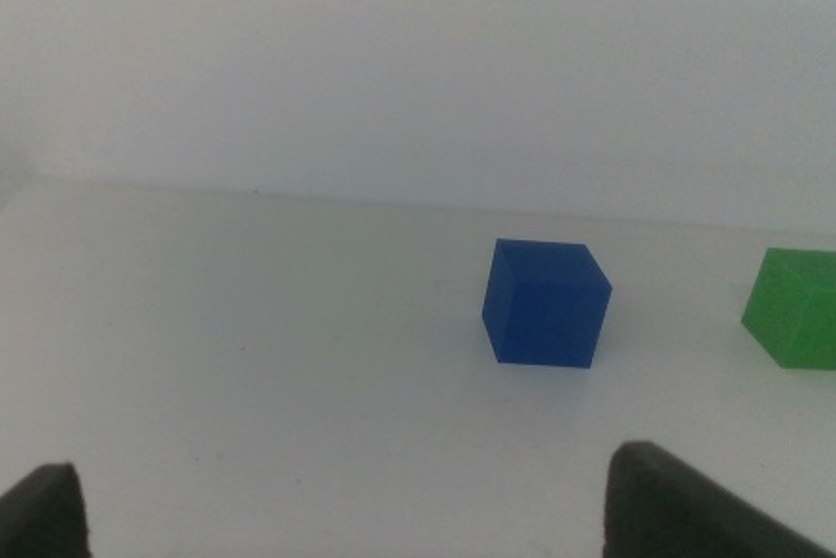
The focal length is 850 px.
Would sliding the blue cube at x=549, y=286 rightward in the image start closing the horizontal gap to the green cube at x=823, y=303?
yes
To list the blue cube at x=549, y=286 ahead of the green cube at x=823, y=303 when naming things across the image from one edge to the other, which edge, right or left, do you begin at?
left
